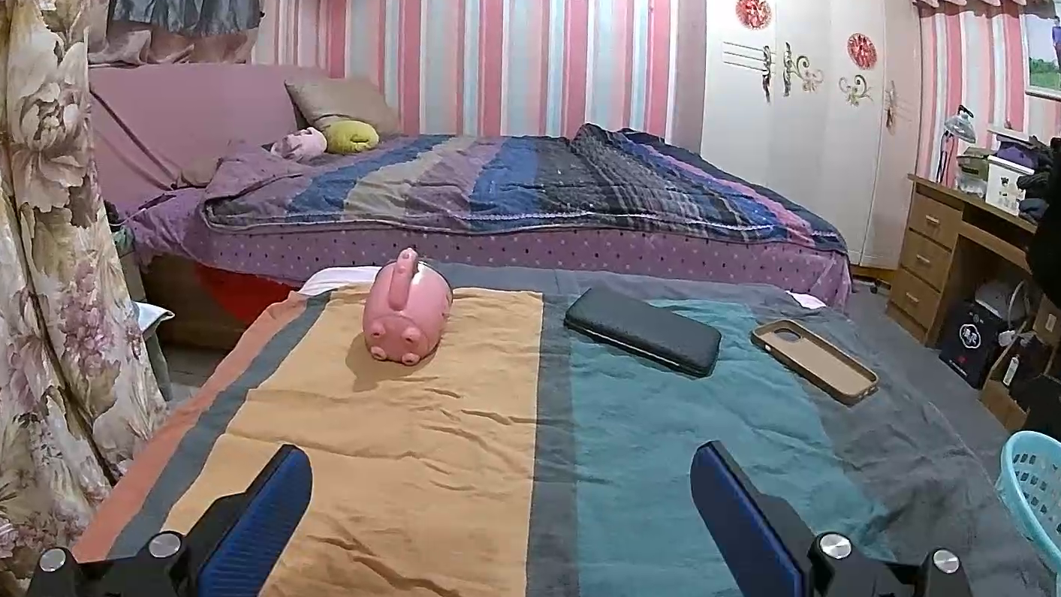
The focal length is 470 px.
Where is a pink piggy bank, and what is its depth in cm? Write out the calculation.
Position in the image: (408, 300)
Endpoints: (389, 360), (422, 263)
Apparent size = sqrt((422 - 389)^2 + (360 - 263)^2) = 102 px
Real size ≈ 8.9 cm
Distance from the camera = focal length * real size / apparent size = 470 * 8.9 / 102 = 41.0 cm
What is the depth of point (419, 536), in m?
0.234
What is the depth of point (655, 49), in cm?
240.8
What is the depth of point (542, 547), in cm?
23.6
